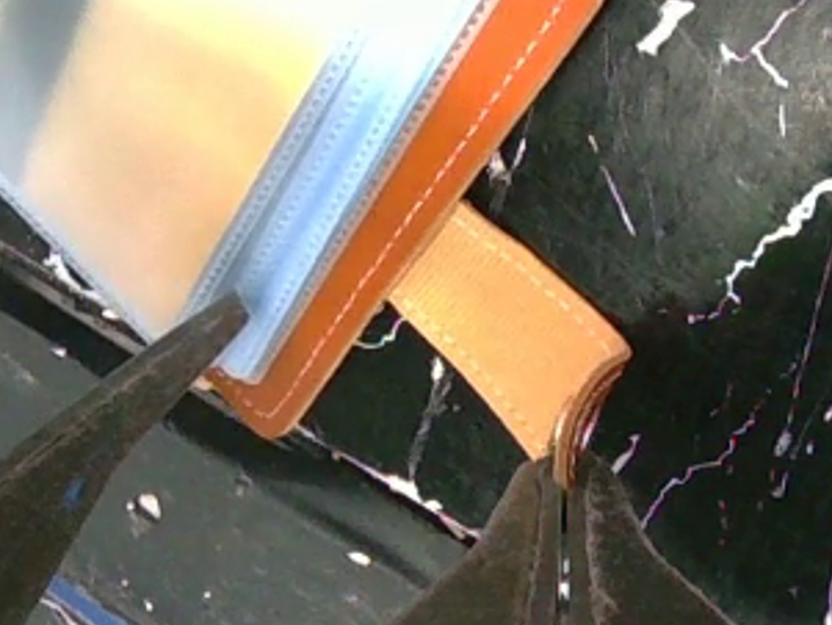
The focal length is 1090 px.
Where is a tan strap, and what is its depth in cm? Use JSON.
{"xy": [532, 347], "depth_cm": 15.6}
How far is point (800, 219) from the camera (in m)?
0.137
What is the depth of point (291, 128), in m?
0.151
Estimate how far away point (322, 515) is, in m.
0.203
